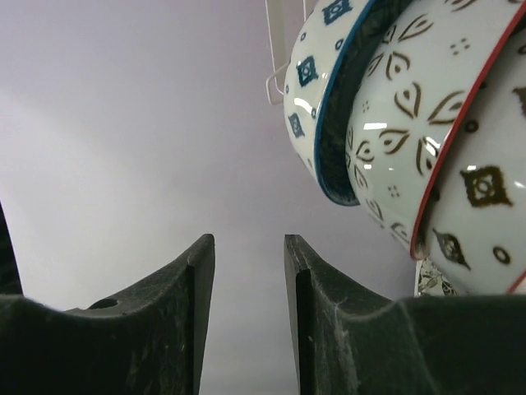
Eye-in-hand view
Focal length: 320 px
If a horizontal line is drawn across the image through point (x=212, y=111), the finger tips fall below it.
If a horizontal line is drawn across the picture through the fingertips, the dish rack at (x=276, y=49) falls above it.
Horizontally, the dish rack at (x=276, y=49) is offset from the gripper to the right.
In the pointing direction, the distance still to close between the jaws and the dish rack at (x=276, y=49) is 0.195 m.
